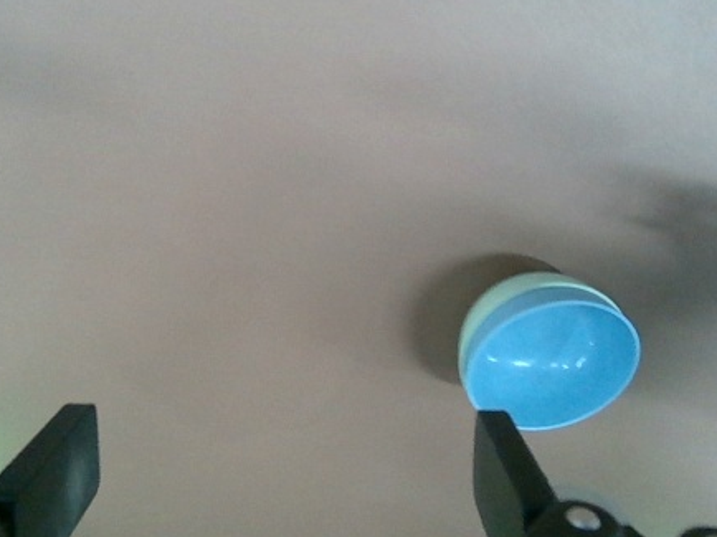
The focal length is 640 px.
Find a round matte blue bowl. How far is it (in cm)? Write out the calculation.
Location: (550, 356)
Edge pixels: (469, 398), (626, 320)
Size in the image = √((626 − 469)² + (398 − 320)²) = 175 px
True size ≈ 13.2 cm
Distance from the camera = focal length × true size ÷ size in the image = 640 × 13.2 ÷ 175 = 48.3 cm
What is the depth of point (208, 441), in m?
0.588
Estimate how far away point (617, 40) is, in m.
0.461
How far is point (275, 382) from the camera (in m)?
0.565
